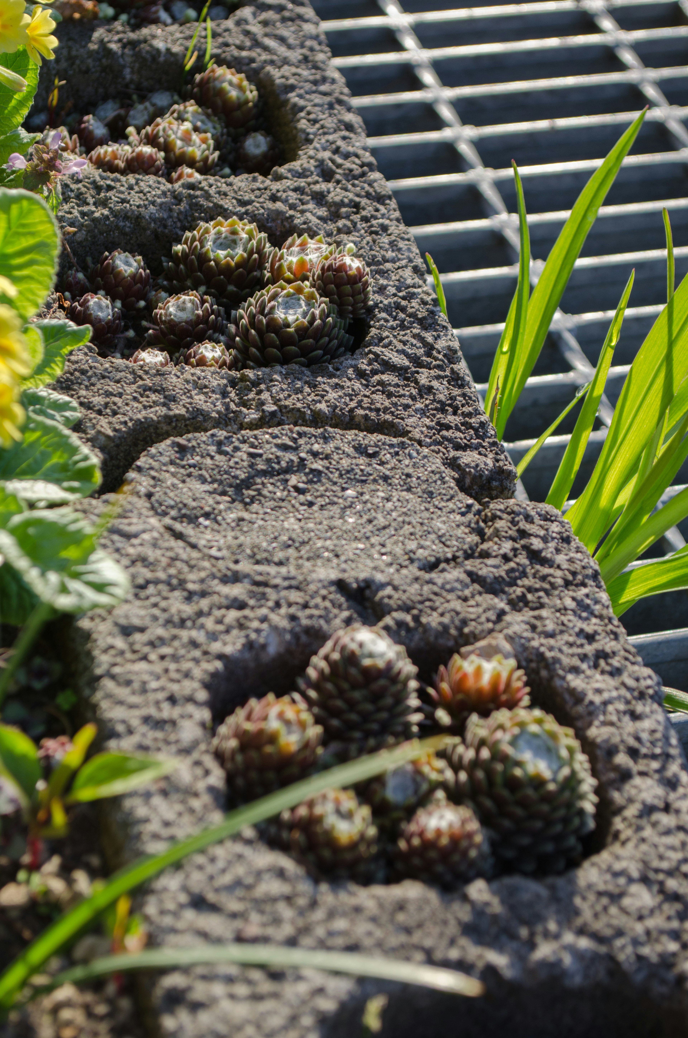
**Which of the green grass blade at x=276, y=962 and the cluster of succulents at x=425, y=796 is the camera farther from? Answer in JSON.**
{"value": "cluster of succulents"}

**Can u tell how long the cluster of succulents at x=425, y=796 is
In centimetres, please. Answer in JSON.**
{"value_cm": 11.2}

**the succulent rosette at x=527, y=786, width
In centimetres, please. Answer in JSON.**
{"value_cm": 3.6}

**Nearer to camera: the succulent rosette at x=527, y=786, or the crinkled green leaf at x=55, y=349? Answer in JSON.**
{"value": "succulent rosette"}

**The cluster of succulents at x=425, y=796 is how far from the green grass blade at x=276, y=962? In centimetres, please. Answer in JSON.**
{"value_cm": 8.5}

